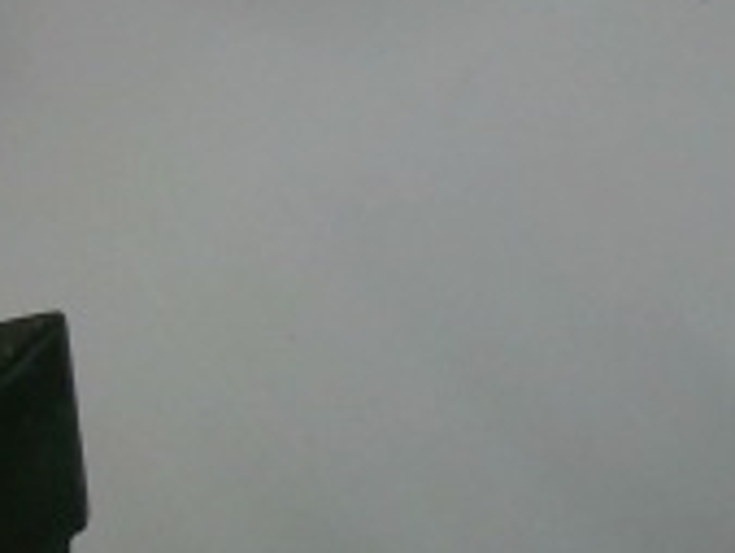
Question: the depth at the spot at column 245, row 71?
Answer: 26.8cm

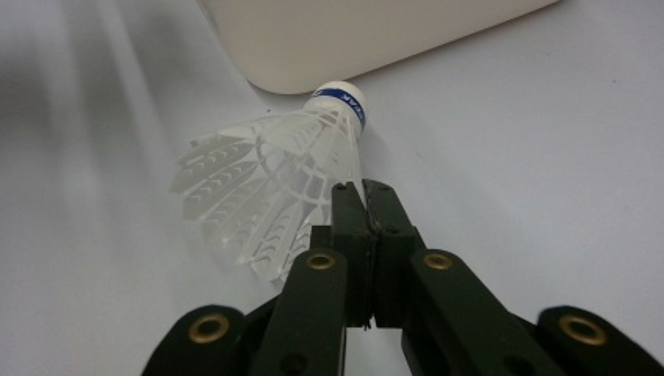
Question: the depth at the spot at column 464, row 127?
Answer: 16.7cm

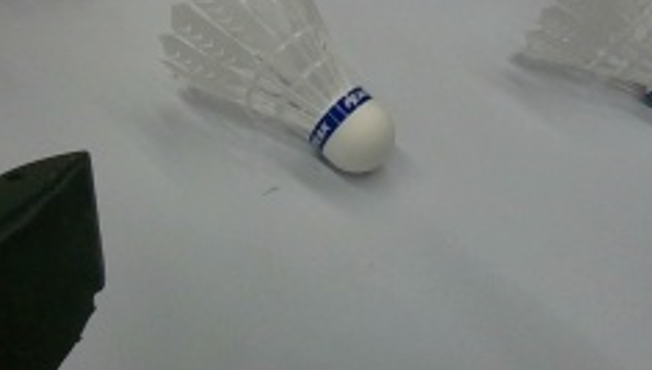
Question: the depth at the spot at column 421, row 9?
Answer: 28.5cm

